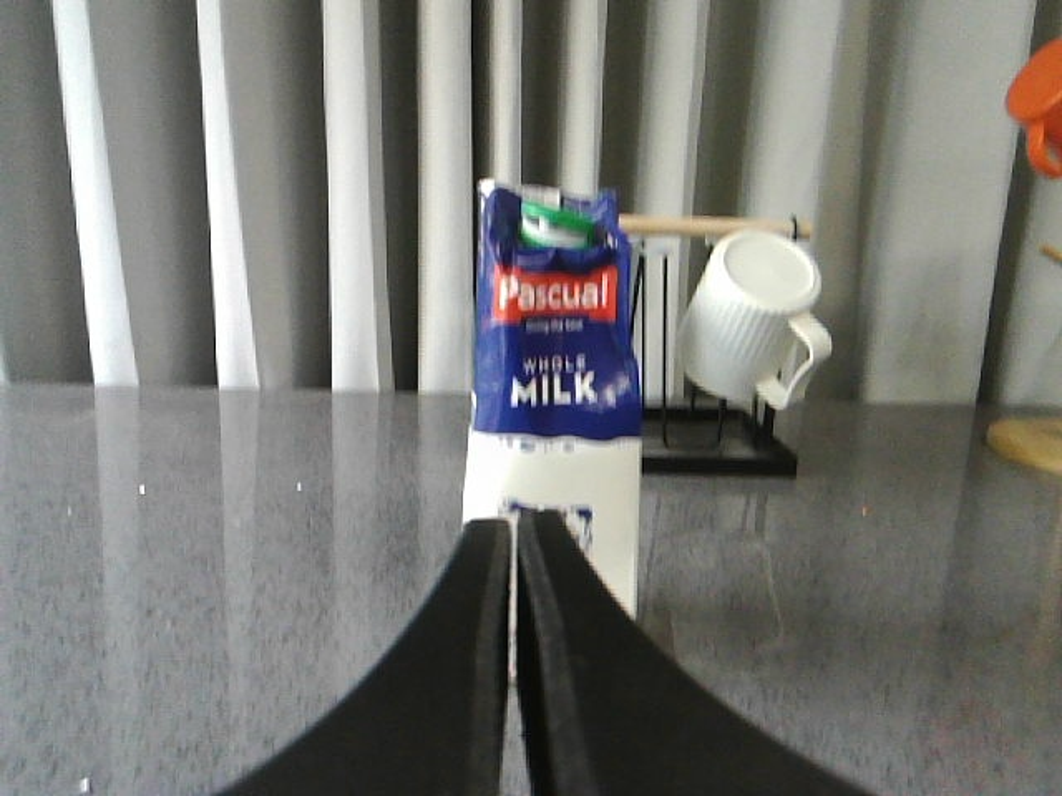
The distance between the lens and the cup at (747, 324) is 54.3 centimeters.
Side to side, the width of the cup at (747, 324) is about 9.7 centimeters.
